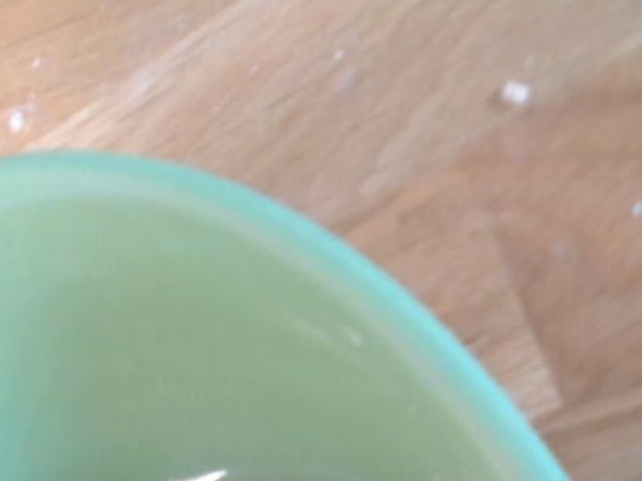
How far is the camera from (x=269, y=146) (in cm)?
18.6

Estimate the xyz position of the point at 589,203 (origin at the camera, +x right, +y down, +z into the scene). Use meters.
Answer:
(0.044, -0.006, 0.154)

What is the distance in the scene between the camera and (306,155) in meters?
0.181

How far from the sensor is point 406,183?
0.170m

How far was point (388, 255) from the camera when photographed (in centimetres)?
17.1

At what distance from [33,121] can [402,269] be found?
0.320ft

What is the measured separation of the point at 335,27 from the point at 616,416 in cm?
8.7

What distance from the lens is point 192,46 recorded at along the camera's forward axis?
0.644 ft

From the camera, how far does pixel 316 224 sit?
0.586 feet

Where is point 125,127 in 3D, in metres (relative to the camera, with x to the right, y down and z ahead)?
(-0.041, -0.024, 0.204)

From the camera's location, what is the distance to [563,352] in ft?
0.507

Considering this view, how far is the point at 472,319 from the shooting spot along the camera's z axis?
163mm

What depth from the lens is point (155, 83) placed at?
0.201m

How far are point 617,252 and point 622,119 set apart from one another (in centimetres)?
2.1

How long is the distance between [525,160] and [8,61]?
126 mm

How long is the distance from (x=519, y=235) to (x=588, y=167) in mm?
16

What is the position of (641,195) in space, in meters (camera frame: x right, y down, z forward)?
(0.051, -0.007, 0.150)
